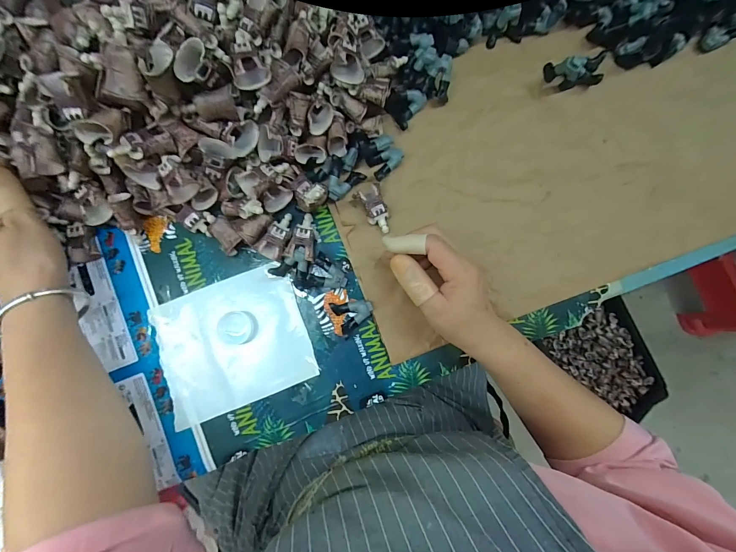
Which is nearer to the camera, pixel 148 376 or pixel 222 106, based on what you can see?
pixel 222 106

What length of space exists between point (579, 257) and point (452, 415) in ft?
0.78

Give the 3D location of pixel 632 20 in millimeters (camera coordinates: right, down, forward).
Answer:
(274, -264, 337)

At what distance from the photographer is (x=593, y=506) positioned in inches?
7.72

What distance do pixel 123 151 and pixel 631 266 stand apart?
1.593 ft

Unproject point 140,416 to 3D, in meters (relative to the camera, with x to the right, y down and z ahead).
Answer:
(-0.220, 0.136, 0.315)

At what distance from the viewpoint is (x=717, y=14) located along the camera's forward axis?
0.34 metres

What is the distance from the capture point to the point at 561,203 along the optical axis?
33.6 centimetres

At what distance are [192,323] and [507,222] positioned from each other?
33.2 cm

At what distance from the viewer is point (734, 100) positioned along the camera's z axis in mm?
356

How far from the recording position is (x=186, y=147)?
0.940ft

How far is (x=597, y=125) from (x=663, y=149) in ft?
0.26

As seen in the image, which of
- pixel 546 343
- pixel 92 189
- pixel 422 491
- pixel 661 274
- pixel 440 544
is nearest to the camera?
pixel 440 544

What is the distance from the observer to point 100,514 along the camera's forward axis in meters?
0.24

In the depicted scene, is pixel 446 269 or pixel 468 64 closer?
pixel 446 269

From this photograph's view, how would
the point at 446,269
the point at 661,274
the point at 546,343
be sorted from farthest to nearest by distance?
the point at 546,343, the point at 661,274, the point at 446,269

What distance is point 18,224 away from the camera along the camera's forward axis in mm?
260

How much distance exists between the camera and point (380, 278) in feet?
1.07

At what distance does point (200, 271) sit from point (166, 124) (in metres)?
0.14

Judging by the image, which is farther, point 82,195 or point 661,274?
point 661,274

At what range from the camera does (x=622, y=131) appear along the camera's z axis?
34.9cm

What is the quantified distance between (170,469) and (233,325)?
150 millimetres

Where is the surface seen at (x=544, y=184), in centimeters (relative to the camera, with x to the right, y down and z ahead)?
(18.4, -9.5, 33.9)
